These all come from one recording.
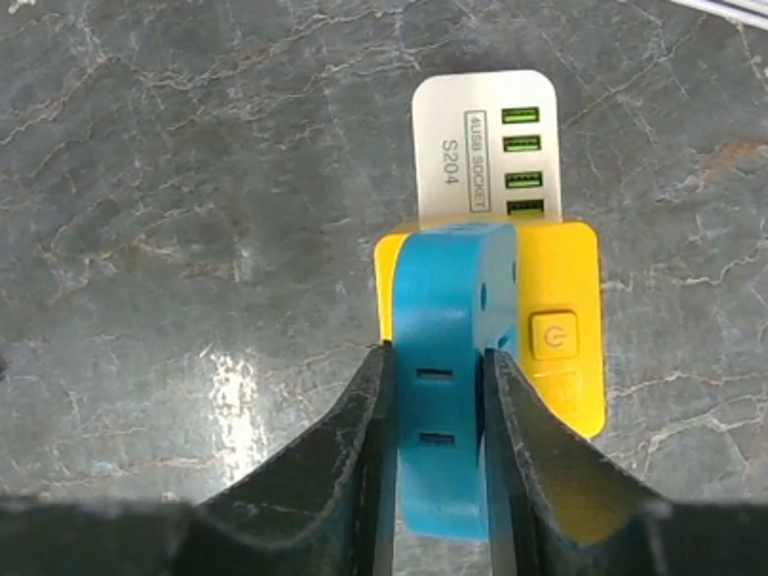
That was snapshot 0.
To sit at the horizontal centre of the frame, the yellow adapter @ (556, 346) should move left.
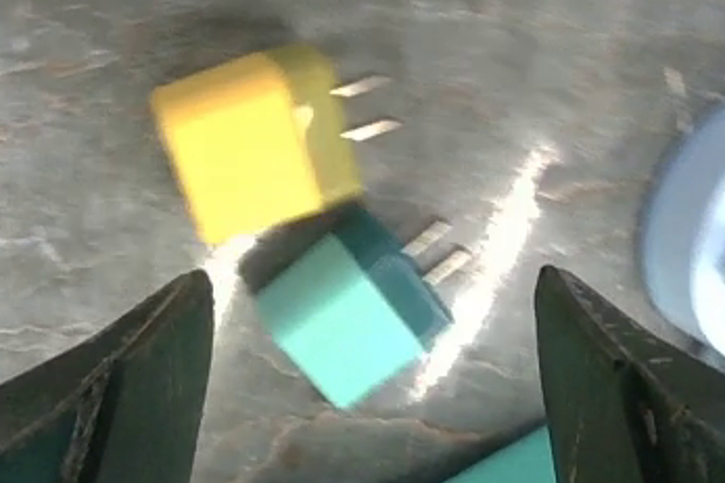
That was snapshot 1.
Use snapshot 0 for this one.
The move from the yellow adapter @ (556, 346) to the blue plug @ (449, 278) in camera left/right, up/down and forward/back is 3.0 cm to the left, 2.1 cm up and 6.3 cm back.
